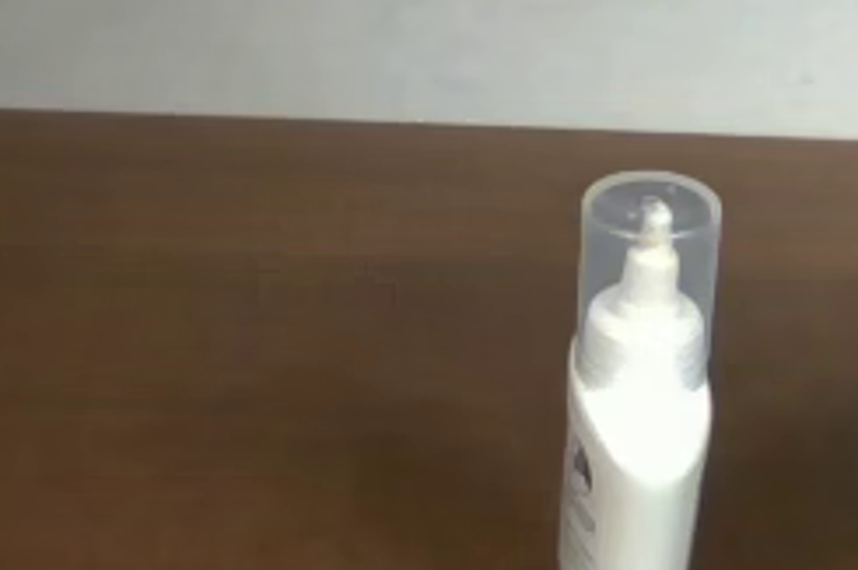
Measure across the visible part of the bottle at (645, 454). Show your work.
Actual size ~ 2.9 cm
Edges: (567, 450), (700, 457)
Apparent size = sqrt((700 - 567)**2 + (457 - 450)**2) = 133 px
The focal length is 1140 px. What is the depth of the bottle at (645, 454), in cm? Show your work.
Distance from the camera = focal length * actual size / apparent size = 1140 * 2.9 / 133 = 24.9 cm
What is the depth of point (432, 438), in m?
0.391
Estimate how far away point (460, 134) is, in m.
0.615
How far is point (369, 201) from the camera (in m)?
0.541
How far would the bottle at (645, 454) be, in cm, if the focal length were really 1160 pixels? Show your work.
Distance from the camera = focal length * actual size / apparent size = 1160 * 2.9 / 133 = 25.3 cm
